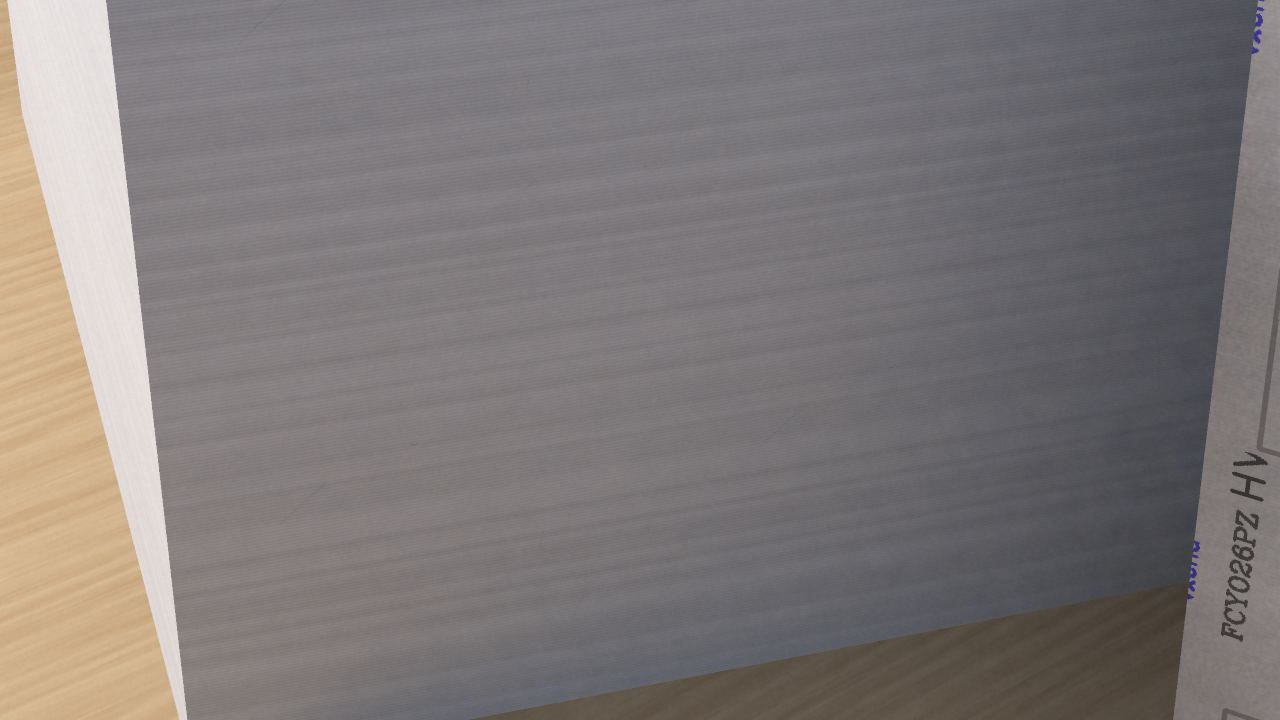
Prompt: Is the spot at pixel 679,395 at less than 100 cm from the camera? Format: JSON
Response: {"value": true}

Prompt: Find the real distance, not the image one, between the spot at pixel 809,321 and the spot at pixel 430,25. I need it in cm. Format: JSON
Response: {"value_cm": 8.9}

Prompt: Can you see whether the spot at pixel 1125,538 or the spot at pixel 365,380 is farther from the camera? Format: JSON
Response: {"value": "spot at pixel 1125,538"}

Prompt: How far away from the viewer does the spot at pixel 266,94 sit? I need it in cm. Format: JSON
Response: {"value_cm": 39.2}

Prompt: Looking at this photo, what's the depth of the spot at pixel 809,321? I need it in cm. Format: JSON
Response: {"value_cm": 44.1}

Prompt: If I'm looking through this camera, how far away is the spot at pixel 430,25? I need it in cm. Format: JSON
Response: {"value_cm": 39.5}

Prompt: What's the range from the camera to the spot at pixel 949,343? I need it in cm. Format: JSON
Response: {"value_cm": 45.3}

